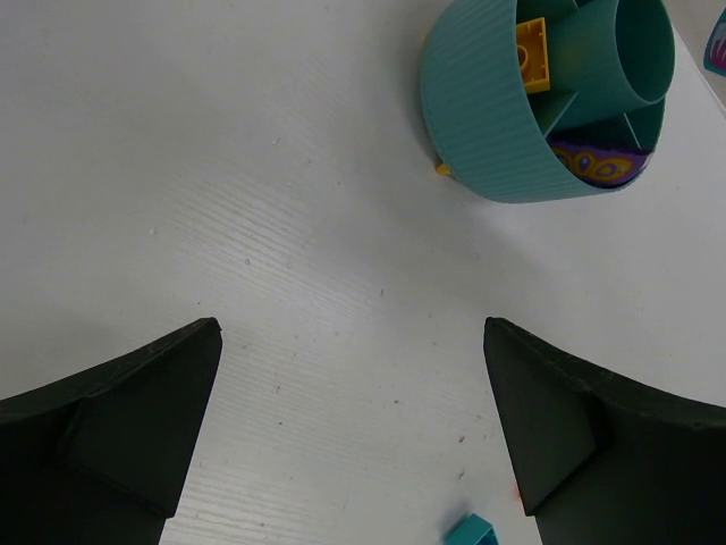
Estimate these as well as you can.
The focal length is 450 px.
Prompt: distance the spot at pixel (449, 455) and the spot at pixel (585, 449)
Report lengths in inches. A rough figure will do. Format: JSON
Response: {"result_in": 10}

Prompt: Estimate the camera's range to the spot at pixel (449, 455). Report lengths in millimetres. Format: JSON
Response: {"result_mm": 324}

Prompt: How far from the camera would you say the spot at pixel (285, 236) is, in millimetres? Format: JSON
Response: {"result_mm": 254}

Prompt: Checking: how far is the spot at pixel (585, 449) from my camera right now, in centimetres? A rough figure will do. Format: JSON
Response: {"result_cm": 8}

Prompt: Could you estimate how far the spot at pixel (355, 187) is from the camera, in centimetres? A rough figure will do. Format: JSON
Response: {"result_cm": 28}

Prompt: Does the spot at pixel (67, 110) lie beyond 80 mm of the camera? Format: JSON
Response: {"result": true}

